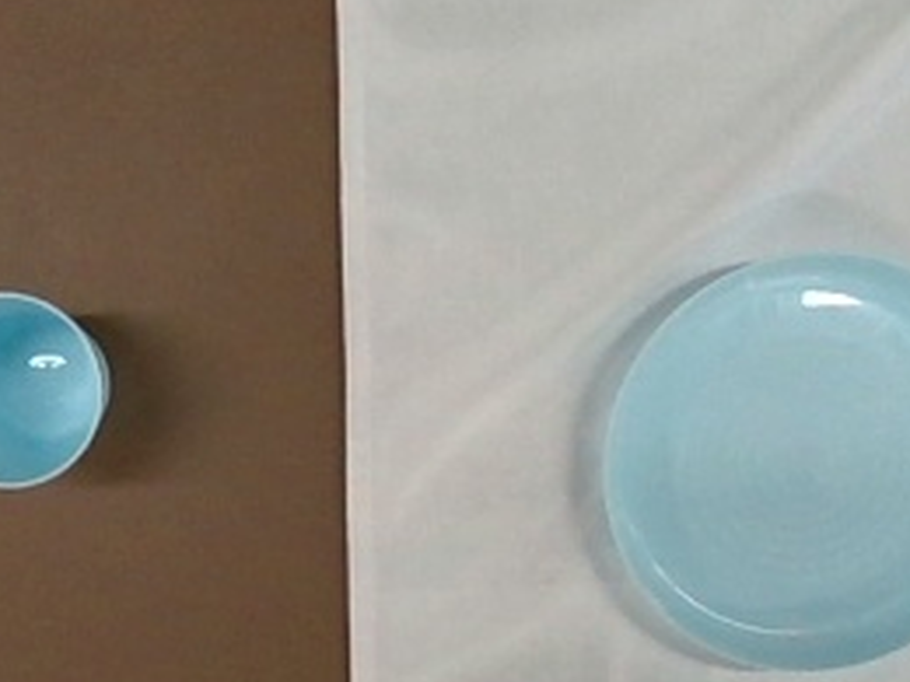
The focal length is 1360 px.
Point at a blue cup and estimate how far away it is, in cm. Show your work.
Location: (8, 386)
Opposite edges: (10, 295), (10, 487)
Size in pixels = 487 - 295 = 192 px
True size ≈ 8.2 cm
Depth = focal length * true size / size in pixels = 1360 * 8.2 / 192 = 58.1 cm
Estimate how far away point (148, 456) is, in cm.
61.8
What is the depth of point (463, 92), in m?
0.589
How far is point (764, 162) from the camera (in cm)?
58.8
